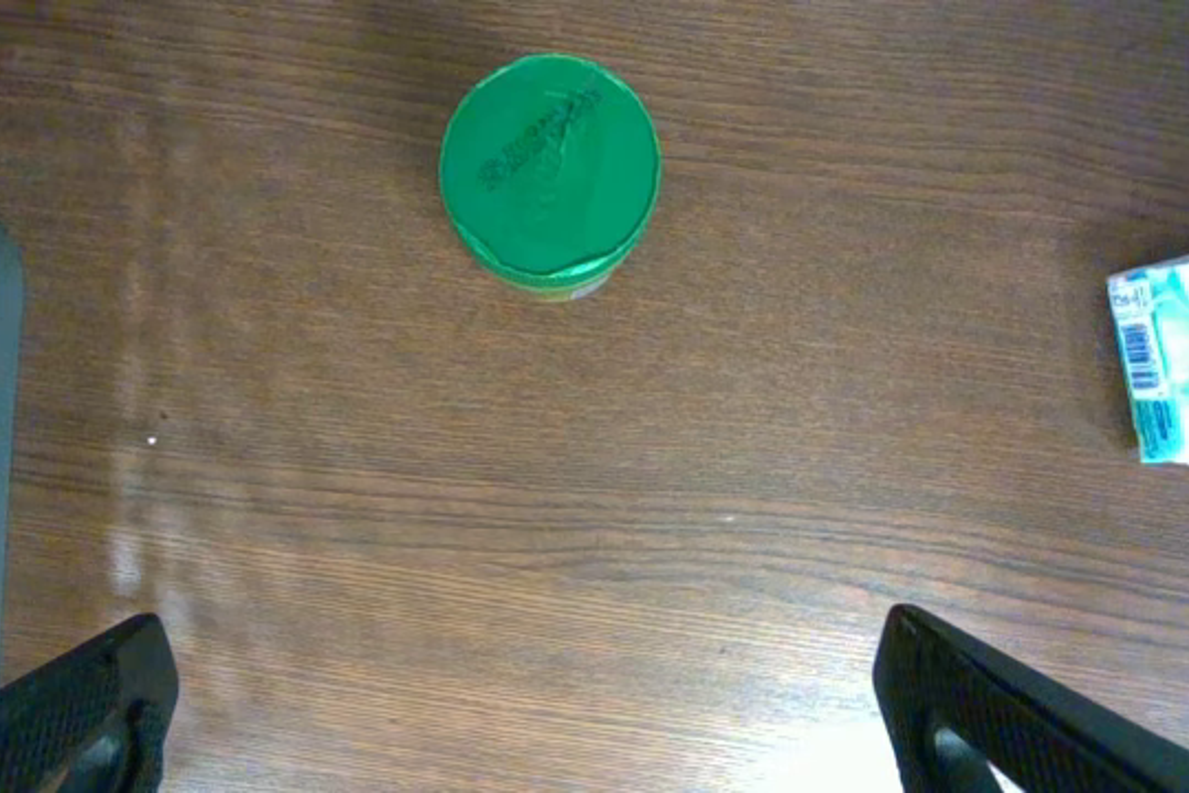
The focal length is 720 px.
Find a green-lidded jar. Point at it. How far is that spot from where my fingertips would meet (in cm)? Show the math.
Where the fingertips would meet: pixel (522, 650), depth ≈ 9.5 cm
Green-lidded jar: pixel (551, 150), depth ≈ 21.0 cm
Forward = object depth - fingertip depth = 21.0 - 9.5 = 11.5 cm
Right of the fingertips ≈ 0.7 cm
Down from the fingertips ≈ -10.6 cm
Distance = √(forward² + right² + down²) = √(11.5² + 0.7² + (-10.6)²) = 15.7 cm
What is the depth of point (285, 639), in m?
0.309
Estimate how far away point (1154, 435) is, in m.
0.274
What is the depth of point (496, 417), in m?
0.301
